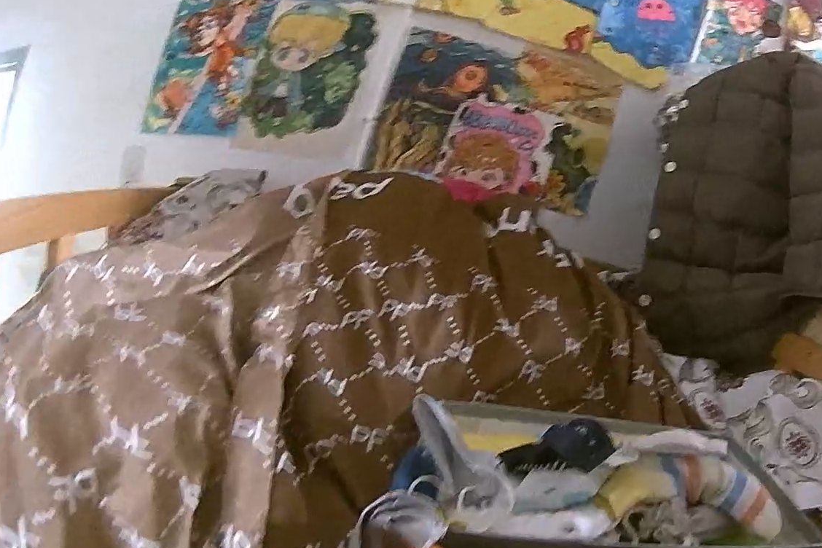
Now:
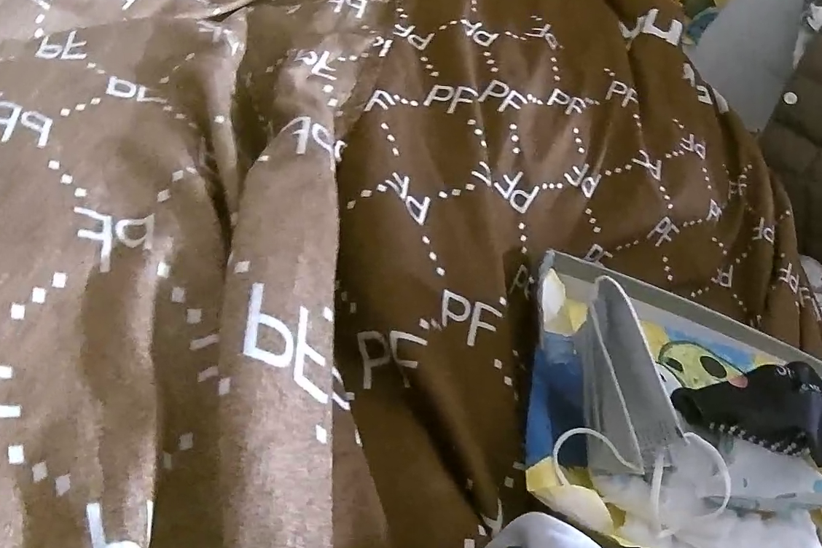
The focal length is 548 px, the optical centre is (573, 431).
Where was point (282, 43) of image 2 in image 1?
[253, 302]
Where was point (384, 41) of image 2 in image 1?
[311, 291]
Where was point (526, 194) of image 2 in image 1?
[418, 369]
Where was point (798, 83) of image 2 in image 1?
[658, 218]
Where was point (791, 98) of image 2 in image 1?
[655, 233]
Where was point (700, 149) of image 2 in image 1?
[552, 304]
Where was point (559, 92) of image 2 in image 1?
[435, 296]
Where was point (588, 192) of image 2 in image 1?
[466, 358]
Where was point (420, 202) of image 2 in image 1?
[338, 383]
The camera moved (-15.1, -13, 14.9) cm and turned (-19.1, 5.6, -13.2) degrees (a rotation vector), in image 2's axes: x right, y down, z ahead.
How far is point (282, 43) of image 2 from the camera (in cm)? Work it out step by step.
Match in image 1: (253, 302)
Lens distortion: too large to triangulate
Depth ≈ 23.5 cm
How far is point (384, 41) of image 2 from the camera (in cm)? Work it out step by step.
Match in image 1: (311, 291)
Lens distortion: too large to triangulate
Depth ≈ 27.9 cm
